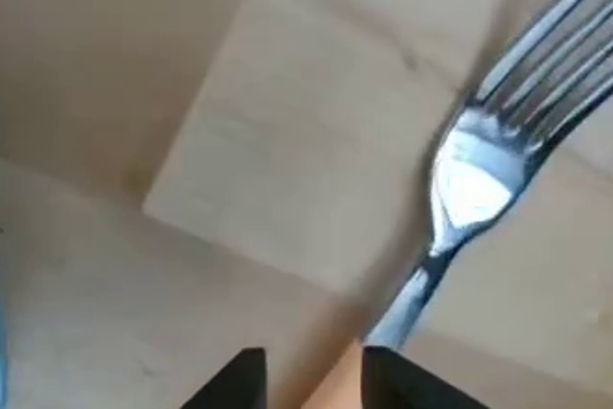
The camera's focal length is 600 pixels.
- Sideways distance, fingertips to the fork located at (550, 77)?
- Centering the tool tip on the fork located at (550, 77) calls for a sideways translation of 0.046 m right.
- Should the arm shift up or down, in the image from its camera, to be aimed at the fork located at (550, 77)?
- In the gripper's camera frame, the direction toward the fork located at (550, 77) is up.
- Estimate how much forward motion is left before the fingertips come level with the fork located at (550, 77).
- The axial distance from the jaws to the fork located at (550, 77) is 0.031 m.
